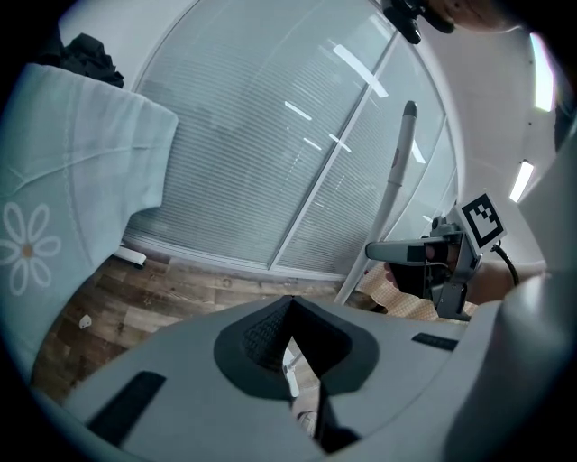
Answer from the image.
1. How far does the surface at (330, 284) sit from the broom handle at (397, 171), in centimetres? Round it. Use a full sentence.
The distance of the broom handle at (397, 171) from the surface at (330, 284) is about 131 cm.
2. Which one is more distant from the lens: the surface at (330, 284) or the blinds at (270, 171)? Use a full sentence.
Between the surface at (330, 284) and the blinds at (270, 171), the more distant from the lens is the surface at (330, 284).
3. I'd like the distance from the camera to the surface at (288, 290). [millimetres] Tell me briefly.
The depth of the surface at (288, 290) is 954 mm.
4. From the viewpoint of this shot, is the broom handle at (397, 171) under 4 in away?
No
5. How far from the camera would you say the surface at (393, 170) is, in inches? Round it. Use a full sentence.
Measured from the camera, the surface at (393, 170) is 6 in away.
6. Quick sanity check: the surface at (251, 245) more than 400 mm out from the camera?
Yes
